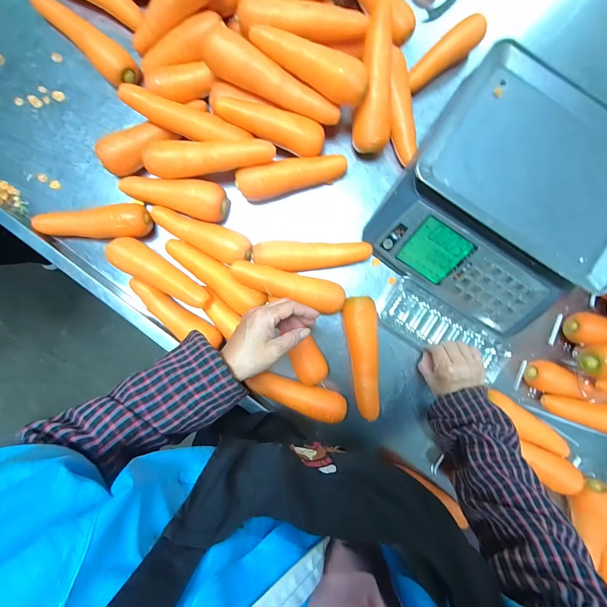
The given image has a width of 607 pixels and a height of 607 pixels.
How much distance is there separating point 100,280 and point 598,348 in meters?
0.827

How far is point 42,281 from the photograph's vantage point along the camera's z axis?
1.458 m

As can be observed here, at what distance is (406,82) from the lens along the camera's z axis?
1.609 ft

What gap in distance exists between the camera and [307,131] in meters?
0.467

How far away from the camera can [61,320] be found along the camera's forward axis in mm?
1558

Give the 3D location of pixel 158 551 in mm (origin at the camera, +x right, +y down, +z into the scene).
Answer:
(-81, 139, 167)

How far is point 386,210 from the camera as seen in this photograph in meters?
0.491

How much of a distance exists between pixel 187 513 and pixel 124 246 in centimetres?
41.2

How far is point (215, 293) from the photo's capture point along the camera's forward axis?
0.487 metres

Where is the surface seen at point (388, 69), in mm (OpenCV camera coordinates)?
(134, -369, 469)

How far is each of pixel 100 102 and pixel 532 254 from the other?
2.500 ft

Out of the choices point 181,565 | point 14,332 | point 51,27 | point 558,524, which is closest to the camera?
point 181,565

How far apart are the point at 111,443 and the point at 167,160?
1.284ft

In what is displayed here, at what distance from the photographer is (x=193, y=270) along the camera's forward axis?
1.602 feet

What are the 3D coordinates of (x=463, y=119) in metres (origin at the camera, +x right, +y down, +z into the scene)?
(0.235, -0.271, 0.437)

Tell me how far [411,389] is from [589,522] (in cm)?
36.9

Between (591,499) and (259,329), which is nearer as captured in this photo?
(259,329)

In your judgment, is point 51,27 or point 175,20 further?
point 51,27

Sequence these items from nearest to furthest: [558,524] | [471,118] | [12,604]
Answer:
[12,604] < [558,524] < [471,118]

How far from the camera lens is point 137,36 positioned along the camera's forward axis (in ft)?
1.610

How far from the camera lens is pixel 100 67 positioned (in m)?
0.491

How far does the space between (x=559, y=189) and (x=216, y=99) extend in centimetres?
53.5

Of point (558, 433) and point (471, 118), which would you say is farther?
point (558, 433)
